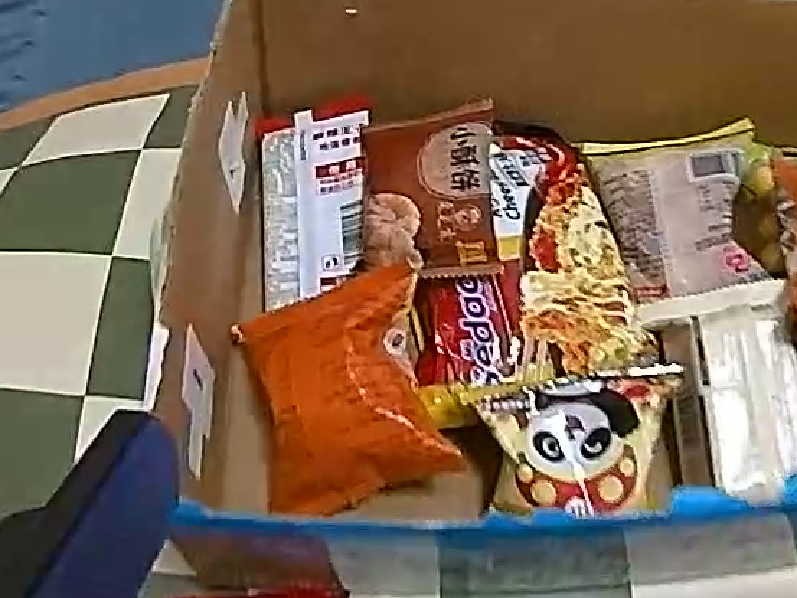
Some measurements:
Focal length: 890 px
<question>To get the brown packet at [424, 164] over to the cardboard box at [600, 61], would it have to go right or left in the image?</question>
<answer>Right</answer>
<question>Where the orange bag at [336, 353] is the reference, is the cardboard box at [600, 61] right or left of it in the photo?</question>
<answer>Right</answer>
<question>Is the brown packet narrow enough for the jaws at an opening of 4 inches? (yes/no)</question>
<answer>Yes</answer>
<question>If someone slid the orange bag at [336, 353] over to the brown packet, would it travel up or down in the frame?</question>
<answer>Up</answer>
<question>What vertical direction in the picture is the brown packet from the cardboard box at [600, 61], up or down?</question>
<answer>Down</answer>
